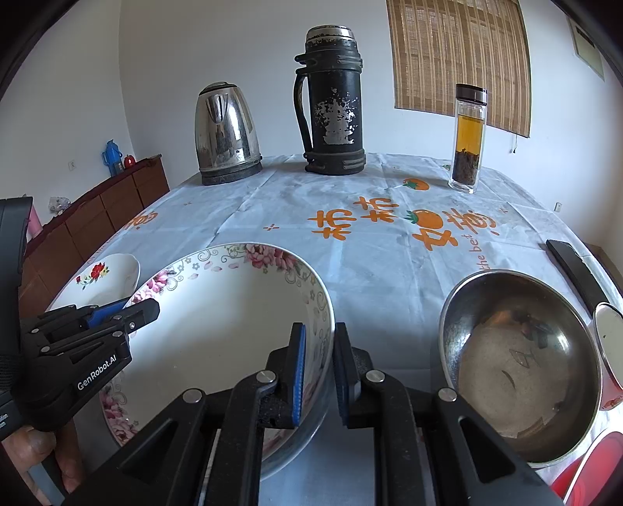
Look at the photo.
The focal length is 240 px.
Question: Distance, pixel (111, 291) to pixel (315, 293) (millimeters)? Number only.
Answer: 271

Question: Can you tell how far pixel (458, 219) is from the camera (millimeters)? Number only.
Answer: 302

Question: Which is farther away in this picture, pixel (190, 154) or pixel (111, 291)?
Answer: pixel (190, 154)

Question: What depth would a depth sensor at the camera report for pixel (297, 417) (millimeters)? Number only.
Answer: 64

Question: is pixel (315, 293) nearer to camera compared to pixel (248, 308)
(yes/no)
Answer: yes

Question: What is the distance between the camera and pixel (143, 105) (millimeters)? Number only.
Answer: 1502

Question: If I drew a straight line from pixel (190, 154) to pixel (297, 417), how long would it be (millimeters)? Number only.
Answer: 2372

